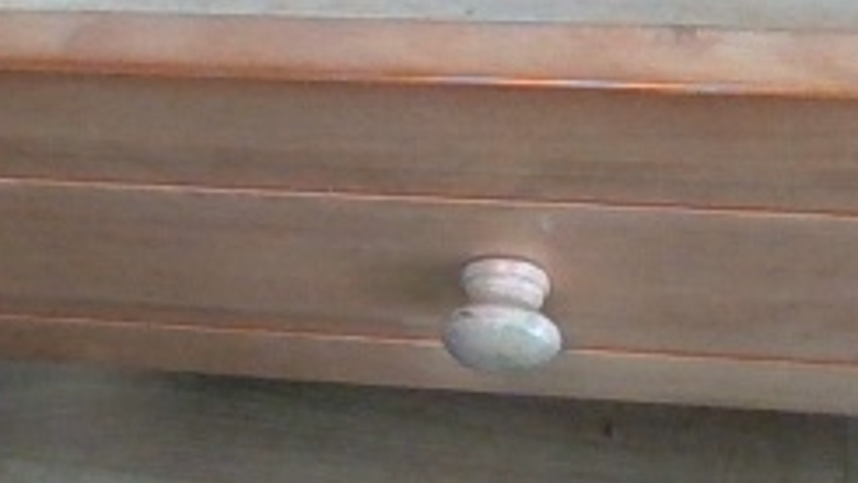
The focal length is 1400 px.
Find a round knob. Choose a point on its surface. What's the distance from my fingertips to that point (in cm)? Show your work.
Where the fingertips would meet: pixel (514, 439), depth ≈ 10.0 cm
Round knob: pixel (499, 334), depth ≈ 28.0 cm
Forward = object depth - fingertip depth = 28.0 - 10.0 = 18.0 cm
Right of the fingertips ≈ 1.1 cm
Down from the fingertips ≈ 1.9 cm
Total distance = √(forward² + right² + down²) = √(18.0² + 1.1² + 1.9²) = 18.1 cm
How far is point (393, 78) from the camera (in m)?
0.24
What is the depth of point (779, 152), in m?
0.24
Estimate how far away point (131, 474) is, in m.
0.63
